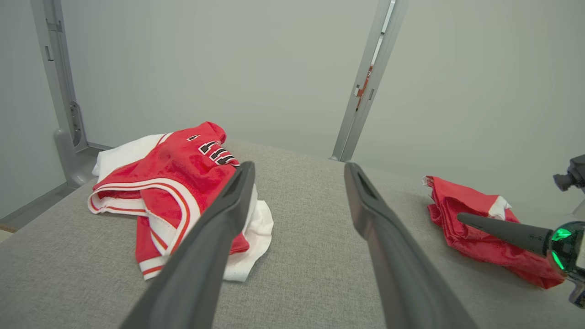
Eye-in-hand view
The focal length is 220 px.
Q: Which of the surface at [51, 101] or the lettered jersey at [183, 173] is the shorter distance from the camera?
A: From the camera's viewpoint, the closer of the surface at [51, 101] and the lettered jersey at [183, 173] is the lettered jersey at [183, 173].
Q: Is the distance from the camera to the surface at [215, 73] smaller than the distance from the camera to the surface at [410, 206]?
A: No
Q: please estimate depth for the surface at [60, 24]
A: The surface at [60, 24] lies at roughly 68.7 centimeters from the camera.
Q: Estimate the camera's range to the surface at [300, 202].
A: The surface at [300, 202] appears at a camera distance of 33.0 centimeters.
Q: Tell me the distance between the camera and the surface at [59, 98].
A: From the viewpoint of this photo, the surface at [59, 98] is 58.3 centimeters away.
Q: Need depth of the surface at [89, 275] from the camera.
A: The range from the camera to the surface at [89, 275] is 19.5 centimeters.
